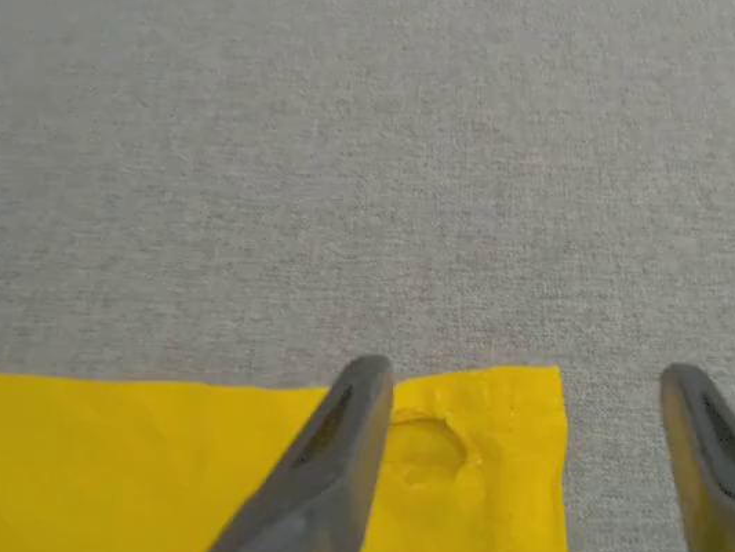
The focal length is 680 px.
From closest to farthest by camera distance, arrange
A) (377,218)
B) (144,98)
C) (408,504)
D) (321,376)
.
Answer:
(408,504)
(321,376)
(377,218)
(144,98)

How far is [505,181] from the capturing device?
19.6 centimetres

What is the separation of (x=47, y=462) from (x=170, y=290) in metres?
0.049

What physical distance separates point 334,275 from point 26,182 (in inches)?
3.84

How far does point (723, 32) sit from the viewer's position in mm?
228

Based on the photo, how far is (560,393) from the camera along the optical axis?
0.154 meters

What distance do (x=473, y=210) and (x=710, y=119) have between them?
8.4cm

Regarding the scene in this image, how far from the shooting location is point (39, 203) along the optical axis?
211 millimetres

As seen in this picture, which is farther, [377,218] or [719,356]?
[377,218]

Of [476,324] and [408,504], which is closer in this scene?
[408,504]

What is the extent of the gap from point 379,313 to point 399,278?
0.012 meters

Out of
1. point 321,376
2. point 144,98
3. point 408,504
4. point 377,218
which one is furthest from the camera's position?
point 144,98

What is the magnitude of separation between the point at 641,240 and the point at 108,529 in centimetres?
14.5

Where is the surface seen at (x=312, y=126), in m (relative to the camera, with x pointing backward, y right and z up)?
(-0.218, -0.016, 0.045)

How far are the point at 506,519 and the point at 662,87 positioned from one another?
0.151 meters

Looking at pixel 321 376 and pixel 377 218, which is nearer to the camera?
pixel 321 376

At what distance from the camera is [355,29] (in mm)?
248

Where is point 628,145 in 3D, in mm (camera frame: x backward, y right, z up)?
(-199, 79, 40)

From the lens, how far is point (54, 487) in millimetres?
159

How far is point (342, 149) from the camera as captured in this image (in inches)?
8.30

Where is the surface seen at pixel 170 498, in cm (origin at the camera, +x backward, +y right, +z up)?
(-15.3, -4.1, -4.8)

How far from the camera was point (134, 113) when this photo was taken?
231 mm

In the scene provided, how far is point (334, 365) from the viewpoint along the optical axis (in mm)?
168
